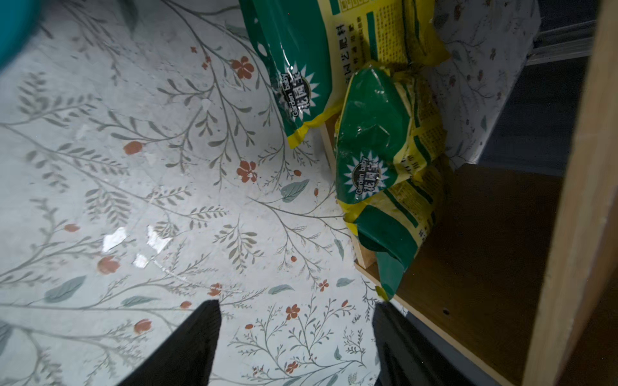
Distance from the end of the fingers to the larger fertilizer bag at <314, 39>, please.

15.5 cm

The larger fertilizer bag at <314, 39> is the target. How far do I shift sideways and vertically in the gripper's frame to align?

right 0.8 cm; up 10.7 cm

